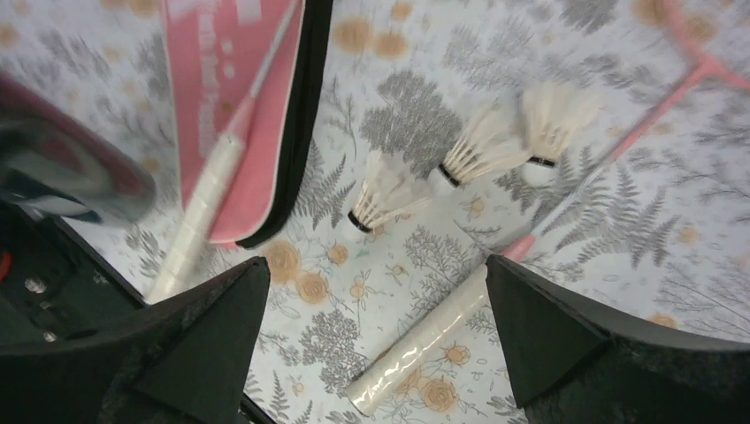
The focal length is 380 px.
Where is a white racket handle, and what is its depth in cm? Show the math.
Position in the image: (389, 371)
Edge pixels: (412, 328), (432, 348)
Apparent size = √((432 - 412)² + (348 - 328)²) = 28 px
Real size ≈ 2.3 cm
Distance from the camera = focal length × real size / apparent size = 380 × 2.3 / 28 = 31.2 cm
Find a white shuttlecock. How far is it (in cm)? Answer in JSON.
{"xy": [561, 106], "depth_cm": 30.2}
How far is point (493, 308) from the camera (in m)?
0.142
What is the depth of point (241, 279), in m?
0.119
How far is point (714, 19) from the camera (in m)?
0.345
